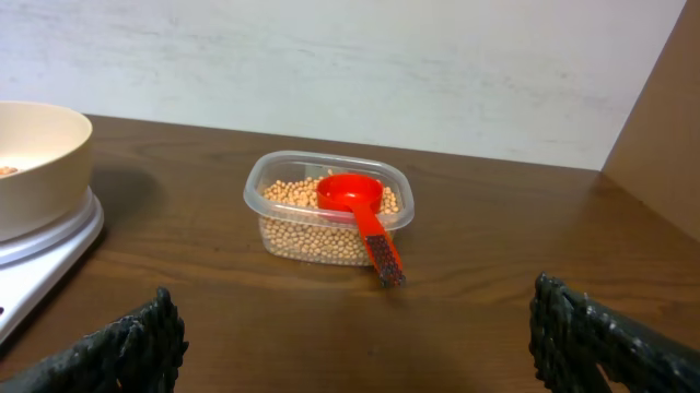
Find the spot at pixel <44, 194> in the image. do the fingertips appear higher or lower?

lower

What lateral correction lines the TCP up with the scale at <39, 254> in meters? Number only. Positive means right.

-0.245

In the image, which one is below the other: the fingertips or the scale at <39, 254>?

the fingertips

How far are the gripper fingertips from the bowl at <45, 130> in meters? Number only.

0.389

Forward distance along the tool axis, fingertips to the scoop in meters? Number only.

0.255

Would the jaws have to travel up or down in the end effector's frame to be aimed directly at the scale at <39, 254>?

down

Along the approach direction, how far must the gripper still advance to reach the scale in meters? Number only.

0.161

